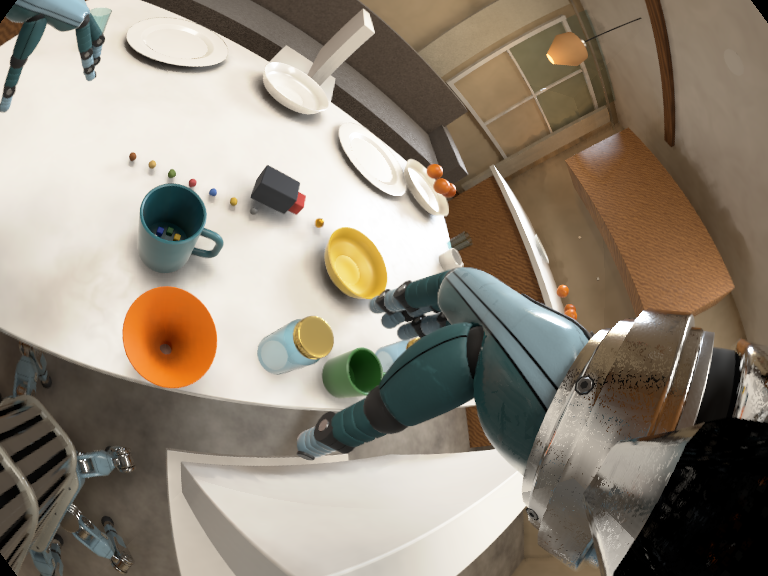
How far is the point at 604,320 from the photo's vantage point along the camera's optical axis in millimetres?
2430

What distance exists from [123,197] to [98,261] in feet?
0.353

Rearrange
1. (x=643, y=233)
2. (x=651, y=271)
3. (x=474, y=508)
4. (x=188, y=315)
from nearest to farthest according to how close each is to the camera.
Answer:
(x=474, y=508) < (x=188, y=315) < (x=651, y=271) < (x=643, y=233)

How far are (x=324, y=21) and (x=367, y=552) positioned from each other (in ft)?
8.943

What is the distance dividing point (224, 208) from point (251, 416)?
0.878 m

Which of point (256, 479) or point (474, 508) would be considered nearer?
point (474, 508)

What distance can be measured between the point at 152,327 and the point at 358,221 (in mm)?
525

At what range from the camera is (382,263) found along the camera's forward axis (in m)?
0.606

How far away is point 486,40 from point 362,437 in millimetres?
3248

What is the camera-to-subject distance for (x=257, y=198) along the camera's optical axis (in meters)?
0.429

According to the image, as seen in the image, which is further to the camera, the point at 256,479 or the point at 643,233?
the point at 643,233

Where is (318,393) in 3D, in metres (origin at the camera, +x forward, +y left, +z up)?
(0.416, 0.104, -0.167)

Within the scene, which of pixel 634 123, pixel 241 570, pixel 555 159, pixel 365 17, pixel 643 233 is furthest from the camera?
pixel 555 159

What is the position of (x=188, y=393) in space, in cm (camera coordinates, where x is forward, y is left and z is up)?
(28.2, 25.0, -13.5)

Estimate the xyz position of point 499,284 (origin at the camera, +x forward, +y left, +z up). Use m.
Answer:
(0.096, -0.042, 0.001)

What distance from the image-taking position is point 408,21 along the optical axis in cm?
186.6

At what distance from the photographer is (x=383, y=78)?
205.6 centimetres

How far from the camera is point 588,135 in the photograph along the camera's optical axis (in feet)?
9.646

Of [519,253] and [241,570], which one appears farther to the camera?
[519,253]

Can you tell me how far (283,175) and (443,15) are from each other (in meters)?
2.920

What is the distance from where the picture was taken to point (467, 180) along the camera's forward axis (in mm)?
3880

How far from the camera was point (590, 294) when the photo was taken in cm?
262.8

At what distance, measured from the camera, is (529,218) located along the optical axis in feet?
11.378
